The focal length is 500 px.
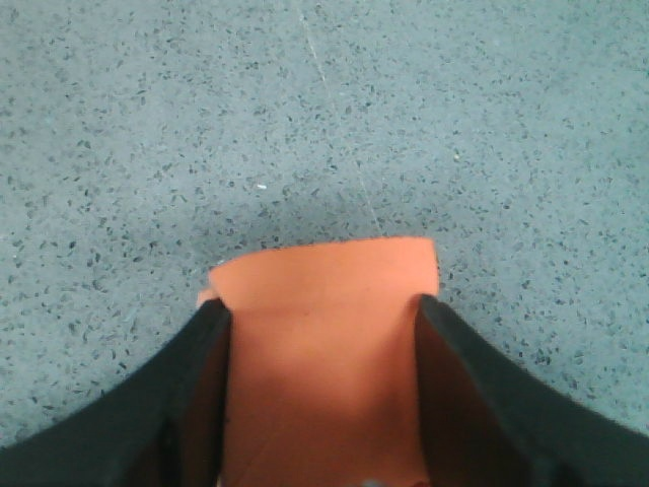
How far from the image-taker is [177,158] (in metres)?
0.19

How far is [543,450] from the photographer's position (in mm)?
64

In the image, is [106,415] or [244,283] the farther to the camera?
[244,283]

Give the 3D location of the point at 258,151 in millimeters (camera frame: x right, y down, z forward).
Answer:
(-27, -28, 199)

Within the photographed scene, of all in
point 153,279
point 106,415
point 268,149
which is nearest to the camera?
point 106,415

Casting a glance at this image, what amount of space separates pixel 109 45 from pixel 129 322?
117mm

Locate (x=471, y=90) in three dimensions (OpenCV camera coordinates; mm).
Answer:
(67, -60, 229)

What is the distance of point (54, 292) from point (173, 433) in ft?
0.38

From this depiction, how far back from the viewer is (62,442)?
6.5cm

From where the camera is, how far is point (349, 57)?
0.23m

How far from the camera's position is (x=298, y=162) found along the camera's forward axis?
20.0cm

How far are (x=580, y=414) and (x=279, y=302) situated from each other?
0.07 m

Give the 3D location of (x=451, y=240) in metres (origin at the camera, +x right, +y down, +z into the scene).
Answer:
(0.050, 0.008, 0.197)

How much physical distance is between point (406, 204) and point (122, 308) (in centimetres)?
11.2

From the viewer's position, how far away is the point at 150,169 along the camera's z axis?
18.9 cm

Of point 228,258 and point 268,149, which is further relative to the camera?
point 268,149

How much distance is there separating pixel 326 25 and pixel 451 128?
75mm

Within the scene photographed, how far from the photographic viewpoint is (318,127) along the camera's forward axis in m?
0.21

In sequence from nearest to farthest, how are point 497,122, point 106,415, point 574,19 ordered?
point 106,415, point 497,122, point 574,19

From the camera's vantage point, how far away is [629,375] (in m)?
0.19

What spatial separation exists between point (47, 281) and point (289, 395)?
10.4 cm

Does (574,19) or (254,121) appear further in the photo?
(574,19)

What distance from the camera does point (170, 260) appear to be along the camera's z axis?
0.580 ft
